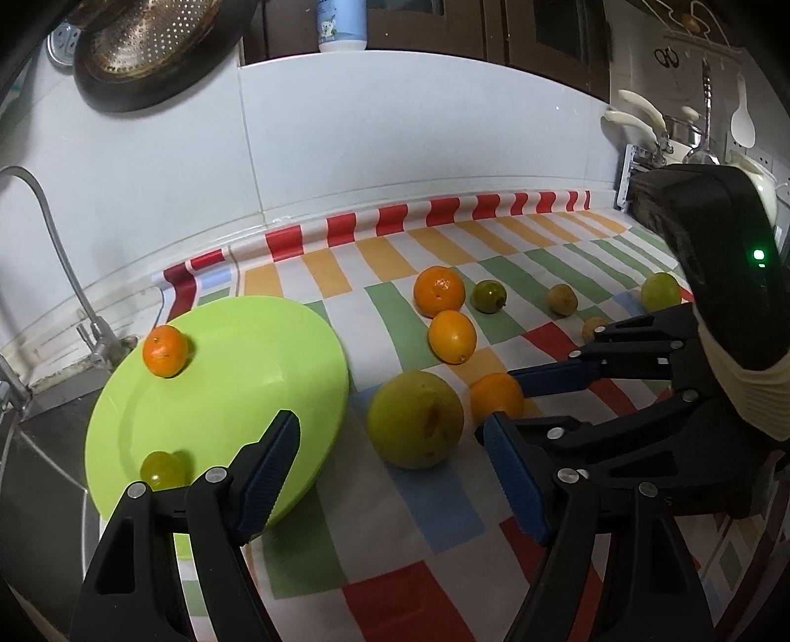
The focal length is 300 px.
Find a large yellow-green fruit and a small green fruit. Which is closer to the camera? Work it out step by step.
Large yellow-green fruit: at (415, 415), depth ≈ 12.7 cm
Small green fruit: at (489, 295), depth ≈ 23.3 cm
Compare the depths: 12.7 < 23.3
Closer: large yellow-green fruit
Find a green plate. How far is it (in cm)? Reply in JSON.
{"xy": [267, 355], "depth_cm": 21.3}
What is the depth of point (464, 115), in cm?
32.5
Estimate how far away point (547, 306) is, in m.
0.250
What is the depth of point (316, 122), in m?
0.276
